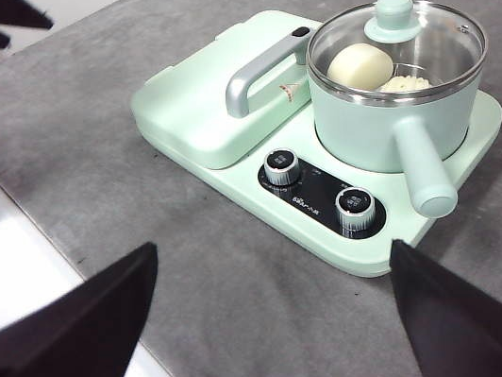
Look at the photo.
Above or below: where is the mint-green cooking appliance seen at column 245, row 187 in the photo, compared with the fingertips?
above
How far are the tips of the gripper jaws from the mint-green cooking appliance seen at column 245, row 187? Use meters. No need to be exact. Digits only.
0.29
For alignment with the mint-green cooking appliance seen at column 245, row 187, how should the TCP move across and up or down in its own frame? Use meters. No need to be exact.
left: 0.03 and down: 0.11
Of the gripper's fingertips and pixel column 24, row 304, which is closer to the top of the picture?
the gripper's fingertips
